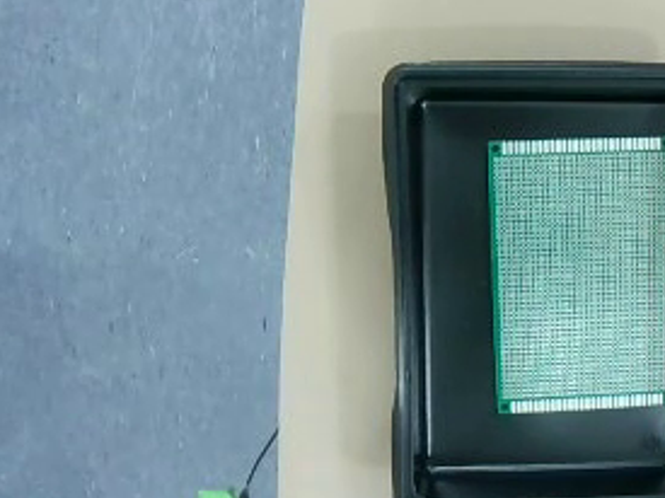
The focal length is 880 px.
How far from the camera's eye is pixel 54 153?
1304mm

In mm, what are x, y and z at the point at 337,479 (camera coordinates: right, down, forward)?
(0, 105, 391)

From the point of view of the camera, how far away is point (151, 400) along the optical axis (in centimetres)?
134.3

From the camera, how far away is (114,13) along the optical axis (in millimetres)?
1257

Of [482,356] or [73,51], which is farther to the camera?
[73,51]

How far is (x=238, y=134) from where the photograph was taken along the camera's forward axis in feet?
4.123

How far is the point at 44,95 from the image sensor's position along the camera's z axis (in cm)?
129.3

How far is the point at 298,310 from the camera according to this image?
1.251 feet

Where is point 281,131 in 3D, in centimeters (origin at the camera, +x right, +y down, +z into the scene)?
(-7.5, -16.7, 124.6)

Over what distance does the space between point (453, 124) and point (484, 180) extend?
0.027 m

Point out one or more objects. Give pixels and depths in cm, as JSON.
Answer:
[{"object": "bcb", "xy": [583, 274], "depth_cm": 35.8}]

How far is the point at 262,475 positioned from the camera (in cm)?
132.0

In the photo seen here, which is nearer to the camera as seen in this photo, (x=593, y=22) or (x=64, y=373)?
(x=593, y=22)

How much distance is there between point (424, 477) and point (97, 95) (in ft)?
3.429

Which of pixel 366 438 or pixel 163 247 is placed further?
pixel 163 247

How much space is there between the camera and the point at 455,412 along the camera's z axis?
0.376 m

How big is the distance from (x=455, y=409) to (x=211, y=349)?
971mm

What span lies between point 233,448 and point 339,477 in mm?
979
